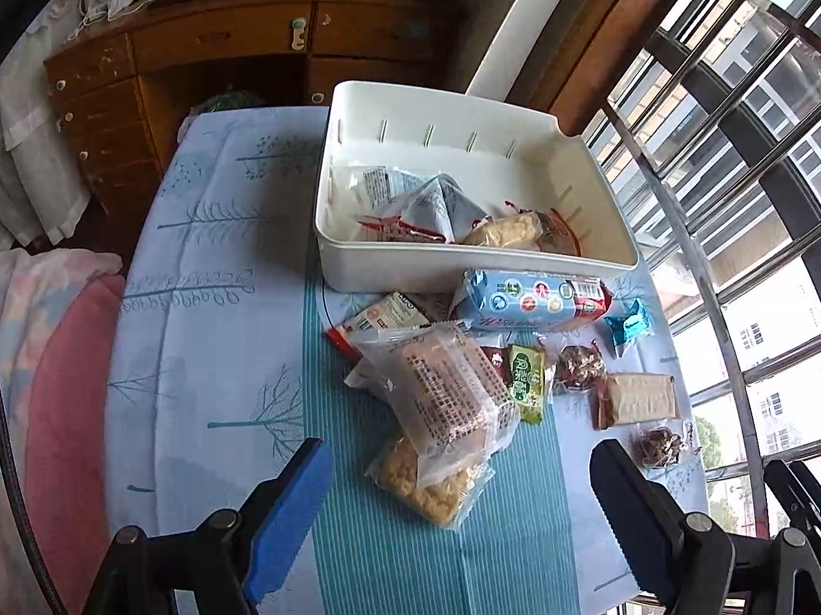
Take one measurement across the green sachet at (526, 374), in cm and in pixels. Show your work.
Real size ≈ 7.1 cm
Opposite edges: (525, 347), (528, 422)
Size in the image = √((528 − 525)² + (422 − 347)²) = 75 px
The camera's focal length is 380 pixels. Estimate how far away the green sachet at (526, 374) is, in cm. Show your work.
Distance from the camera = focal length × real size / size in the image = 380 × 7.1 / 75 = 36.0 cm
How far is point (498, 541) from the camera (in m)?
0.296
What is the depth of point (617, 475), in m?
0.090
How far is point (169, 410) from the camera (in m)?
0.250
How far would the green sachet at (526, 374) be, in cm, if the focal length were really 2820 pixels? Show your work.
Distance from the camera = focal length × real size / size in the image = 2820 × 7.1 / 75 = 267.0 cm
